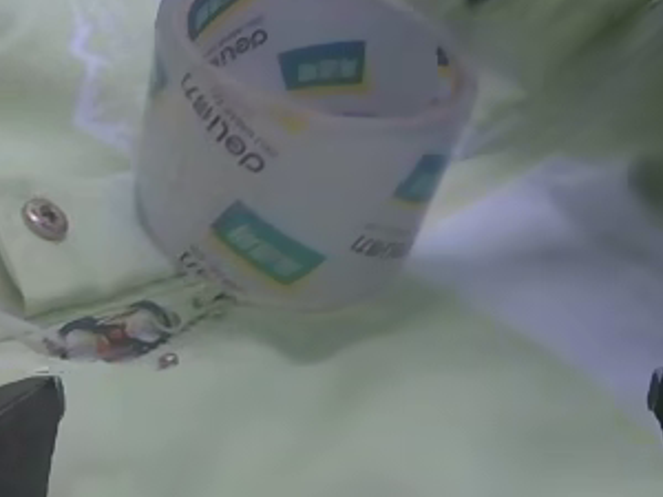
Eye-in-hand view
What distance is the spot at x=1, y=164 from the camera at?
about 25.0 cm
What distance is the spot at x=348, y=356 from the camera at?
about 21.7 cm
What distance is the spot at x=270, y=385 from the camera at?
about 20.2 cm
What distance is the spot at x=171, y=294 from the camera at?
about 23.4 cm
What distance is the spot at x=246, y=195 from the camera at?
about 21.8 cm
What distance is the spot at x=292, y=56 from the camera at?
about 25.8 cm
